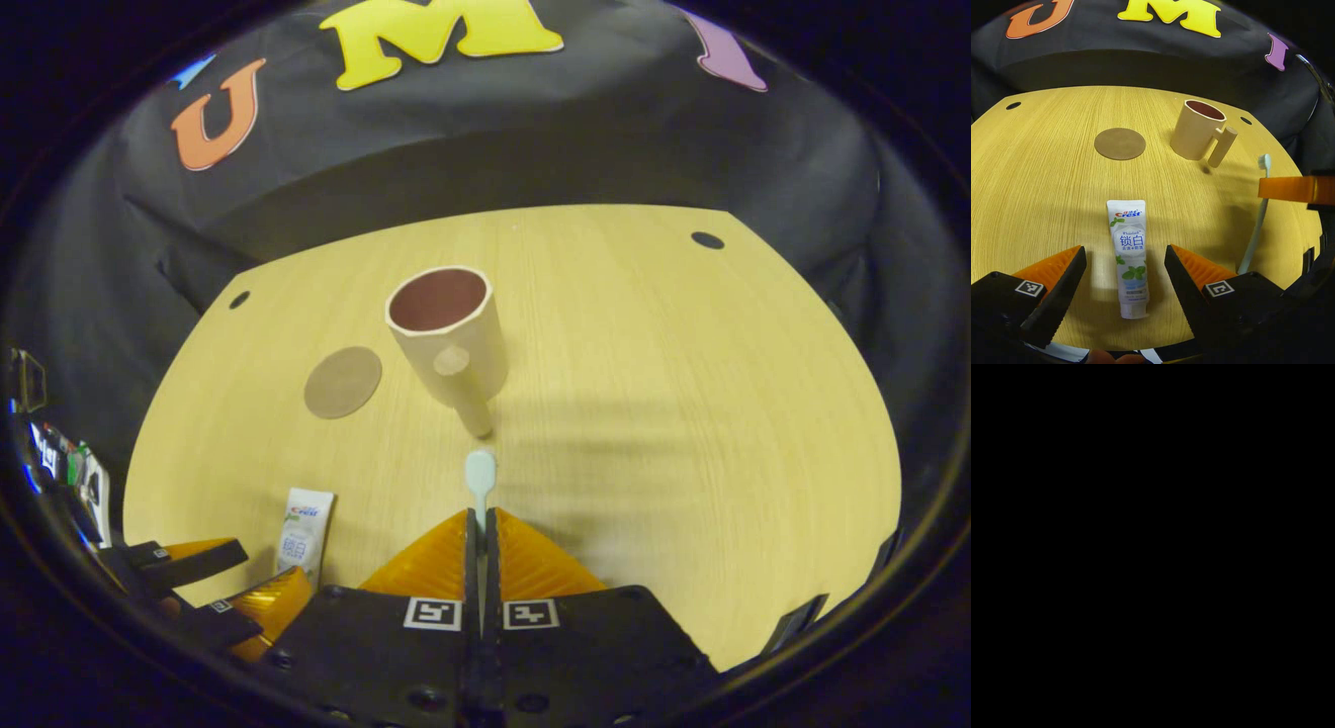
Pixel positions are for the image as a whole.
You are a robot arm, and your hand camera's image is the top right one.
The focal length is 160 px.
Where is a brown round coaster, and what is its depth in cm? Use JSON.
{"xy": [1119, 143], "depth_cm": 24.7}
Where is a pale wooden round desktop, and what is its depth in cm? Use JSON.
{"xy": [1019, 191], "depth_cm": 17.6}
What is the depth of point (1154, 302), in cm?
11.8
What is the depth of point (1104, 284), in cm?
12.8
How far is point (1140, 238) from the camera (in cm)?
14.4
